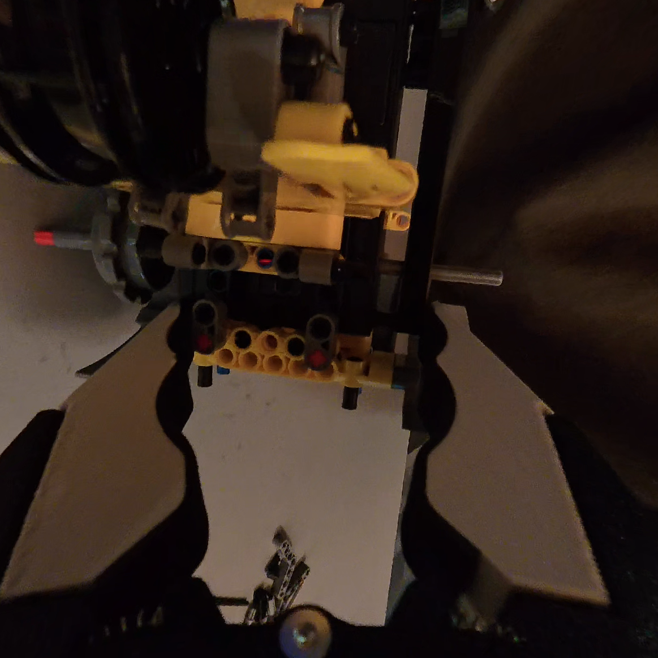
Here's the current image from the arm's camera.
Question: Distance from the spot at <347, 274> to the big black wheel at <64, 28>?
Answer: about 7.7 cm

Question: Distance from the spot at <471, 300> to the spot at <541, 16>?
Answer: about 18.6 cm

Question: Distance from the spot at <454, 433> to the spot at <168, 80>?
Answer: about 7.3 cm

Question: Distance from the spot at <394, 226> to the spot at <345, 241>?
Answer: about 4.3 cm

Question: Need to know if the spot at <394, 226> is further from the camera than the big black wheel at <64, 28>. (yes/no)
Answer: yes

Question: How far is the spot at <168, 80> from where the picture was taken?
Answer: about 6.1 cm

